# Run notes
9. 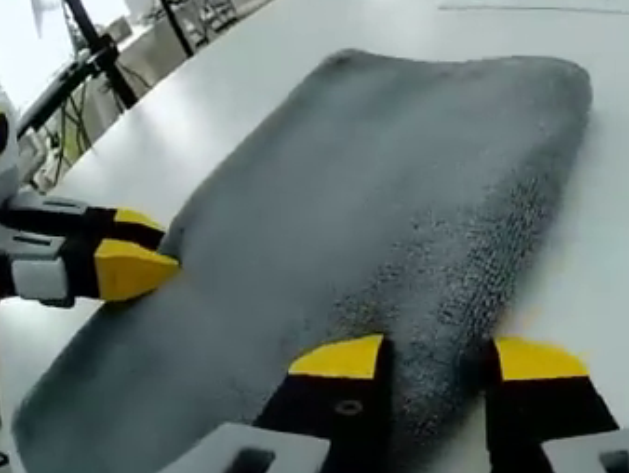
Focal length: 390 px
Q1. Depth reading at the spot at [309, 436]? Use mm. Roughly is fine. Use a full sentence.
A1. The depth of the spot at [309, 436] is 74 millimeters.

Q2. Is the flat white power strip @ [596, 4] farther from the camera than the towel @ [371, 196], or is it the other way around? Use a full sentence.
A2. Of the two, the flat white power strip @ [596, 4] and the towel @ [371, 196], the farther is the flat white power strip.

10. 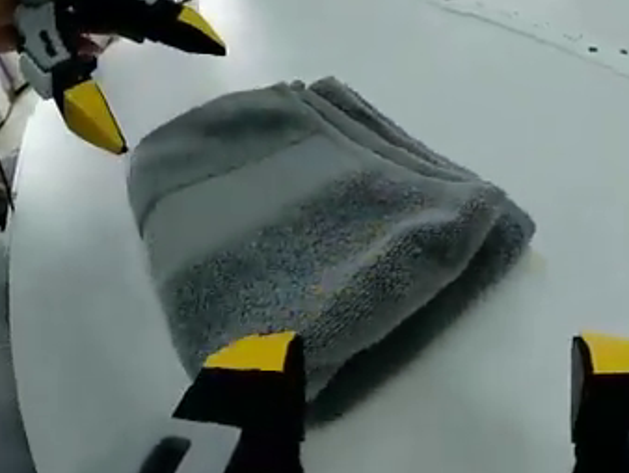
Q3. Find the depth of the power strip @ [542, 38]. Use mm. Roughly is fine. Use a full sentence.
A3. The depth of the power strip @ [542, 38] is 300 millimeters.

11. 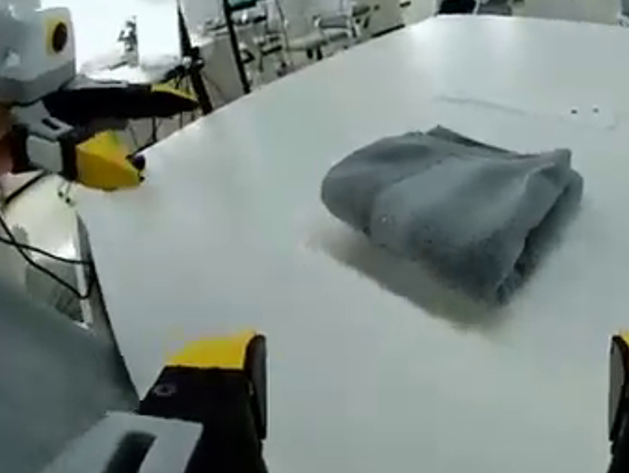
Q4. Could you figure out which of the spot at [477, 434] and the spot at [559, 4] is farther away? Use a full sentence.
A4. Between the spot at [477, 434] and the spot at [559, 4], the more distant from the lens is the spot at [559, 4].

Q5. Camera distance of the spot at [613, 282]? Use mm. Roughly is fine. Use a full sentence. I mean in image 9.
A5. The range from the camera to the spot at [613, 282] is 107 millimeters.

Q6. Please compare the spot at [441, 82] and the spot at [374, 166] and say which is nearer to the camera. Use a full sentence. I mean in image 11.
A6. Of the spot at [374, 166] and the spot at [441, 82], the one nearer the lens is the spot at [374, 166].

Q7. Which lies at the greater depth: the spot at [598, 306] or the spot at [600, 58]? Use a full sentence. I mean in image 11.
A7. Checking the spot at [598, 306] against the spot at [600, 58], the farther from the camera turns out to be the spot at [600, 58].

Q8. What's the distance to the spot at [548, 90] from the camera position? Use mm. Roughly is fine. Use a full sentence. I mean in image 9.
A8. From where the picture was taken, the spot at [548, 90] is about 146 millimeters away.

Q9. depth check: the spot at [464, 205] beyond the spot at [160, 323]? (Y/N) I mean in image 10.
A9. N

